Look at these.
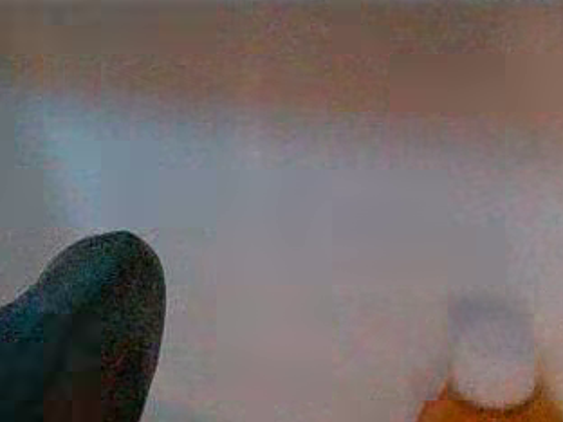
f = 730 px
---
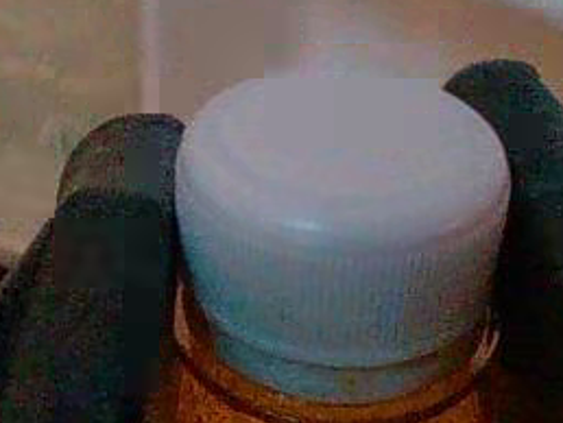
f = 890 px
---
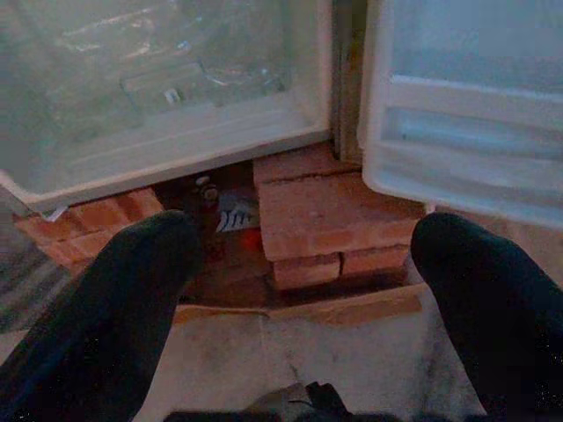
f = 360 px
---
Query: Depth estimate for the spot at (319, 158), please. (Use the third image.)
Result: Approximately 49.9 cm.
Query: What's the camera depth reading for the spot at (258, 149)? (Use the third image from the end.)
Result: It's about 26.5 cm away.
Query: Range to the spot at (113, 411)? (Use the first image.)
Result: 8.3 cm or so.
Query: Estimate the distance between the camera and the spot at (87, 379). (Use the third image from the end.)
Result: It's roughly 7.5 cm from the lens.
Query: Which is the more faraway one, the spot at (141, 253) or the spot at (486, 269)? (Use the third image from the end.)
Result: Looks like the spot at (486, 269).
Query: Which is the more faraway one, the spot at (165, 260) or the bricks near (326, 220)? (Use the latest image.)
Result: The bricks near (326, 220) are deeper.
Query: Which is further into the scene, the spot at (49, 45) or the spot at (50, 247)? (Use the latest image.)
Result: That's the spot at (50, 247).
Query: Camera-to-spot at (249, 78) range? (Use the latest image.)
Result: 49.9 cm, roughly.
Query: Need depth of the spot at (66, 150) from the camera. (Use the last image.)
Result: Somewhere near 48.8 cm.
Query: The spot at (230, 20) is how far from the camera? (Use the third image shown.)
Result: It's roughly 43.4 cm from the lens.
